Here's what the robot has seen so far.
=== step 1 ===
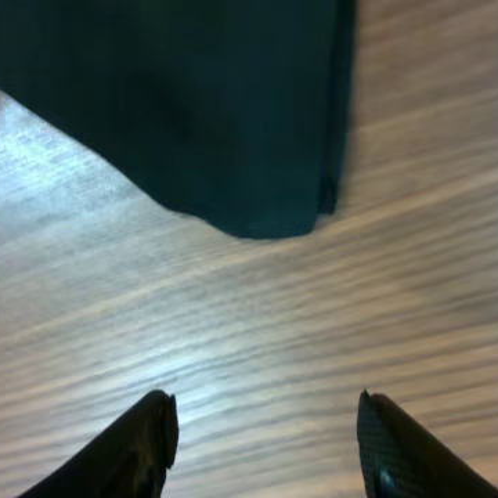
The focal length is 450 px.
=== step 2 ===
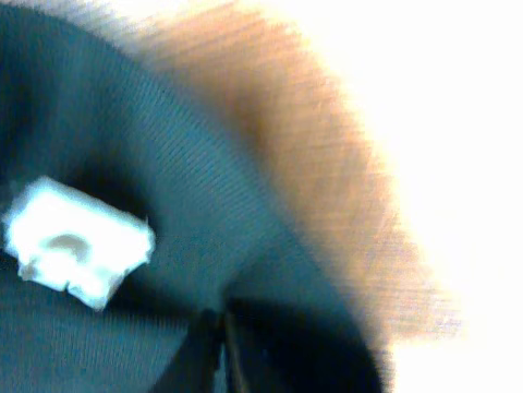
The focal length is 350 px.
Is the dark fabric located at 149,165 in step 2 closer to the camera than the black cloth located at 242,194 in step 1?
yes

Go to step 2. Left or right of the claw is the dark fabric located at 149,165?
left

